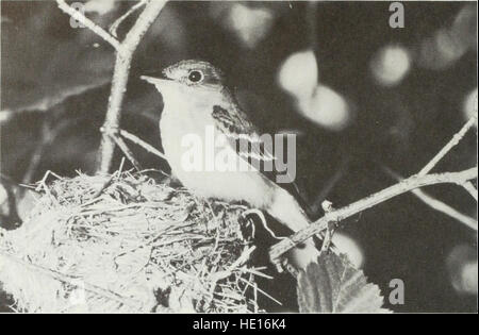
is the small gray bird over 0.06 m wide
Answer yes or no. no
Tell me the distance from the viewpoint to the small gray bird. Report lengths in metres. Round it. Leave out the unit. 0.44
